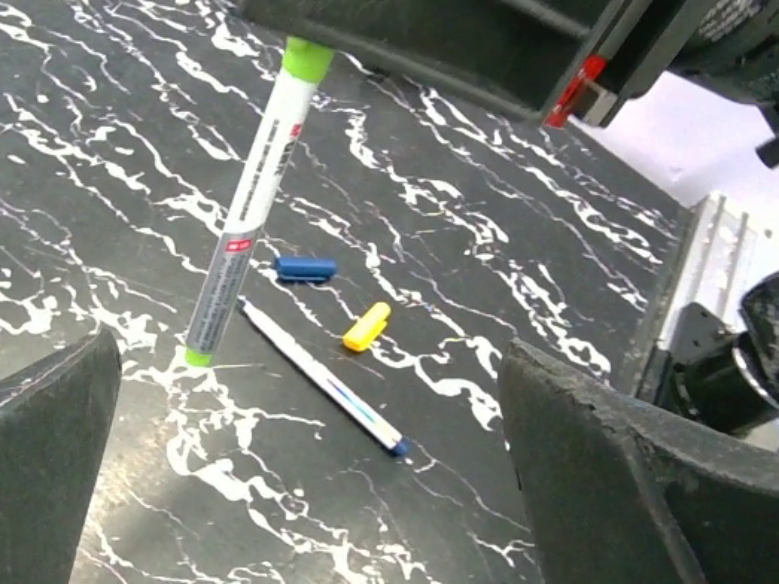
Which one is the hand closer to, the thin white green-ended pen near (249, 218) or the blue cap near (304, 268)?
The thin white green-ended pen.
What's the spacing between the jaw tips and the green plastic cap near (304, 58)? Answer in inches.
2.7 inches.
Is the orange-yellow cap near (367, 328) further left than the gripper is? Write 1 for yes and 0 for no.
0
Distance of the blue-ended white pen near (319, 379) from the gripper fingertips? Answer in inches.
9.5 inches.
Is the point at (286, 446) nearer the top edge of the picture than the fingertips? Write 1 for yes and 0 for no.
0.
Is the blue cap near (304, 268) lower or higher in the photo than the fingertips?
Higher.
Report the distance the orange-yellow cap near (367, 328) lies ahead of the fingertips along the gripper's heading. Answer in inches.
6.2 inches.
